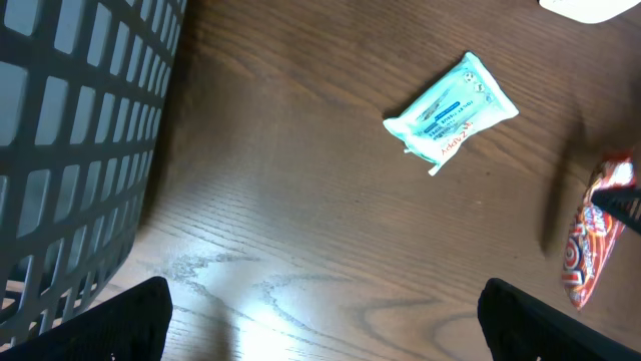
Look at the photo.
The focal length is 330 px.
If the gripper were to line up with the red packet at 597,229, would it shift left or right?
right
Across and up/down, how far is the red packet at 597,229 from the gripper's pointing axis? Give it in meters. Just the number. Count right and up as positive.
[0.302, -0.130]
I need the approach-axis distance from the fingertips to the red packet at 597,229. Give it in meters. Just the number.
0.224
